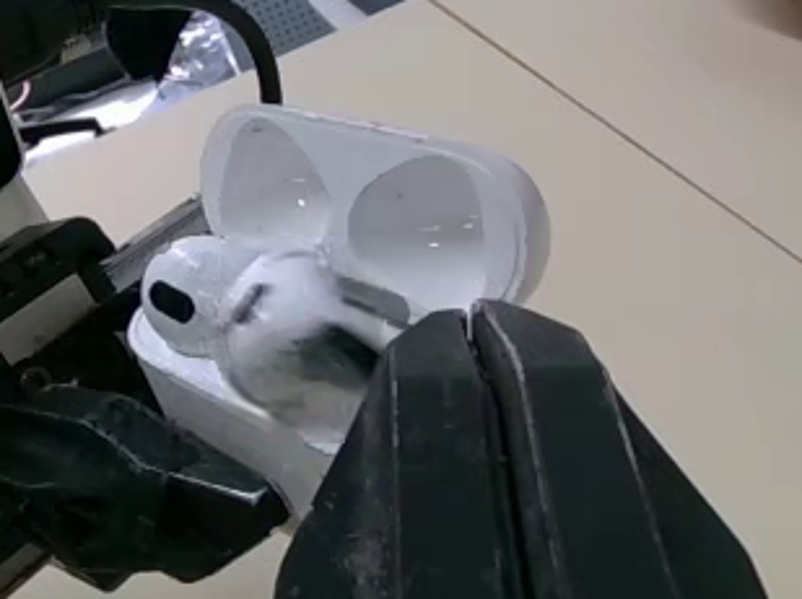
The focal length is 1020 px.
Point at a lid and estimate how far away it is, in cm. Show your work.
Pixel: (434, 221)
Edges: (357, 279), (394, 128)
Size in pixels = sqrt((394 - 357)^2 + (279 - 128)^2) = 155 px
True size: about 2.0 cm
Distance = focal length * true size / size in pixels = 1020 * 2.0 / 155 = 13.2 cm
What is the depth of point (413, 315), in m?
0.13
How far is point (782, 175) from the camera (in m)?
0.45
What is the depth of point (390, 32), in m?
0.73
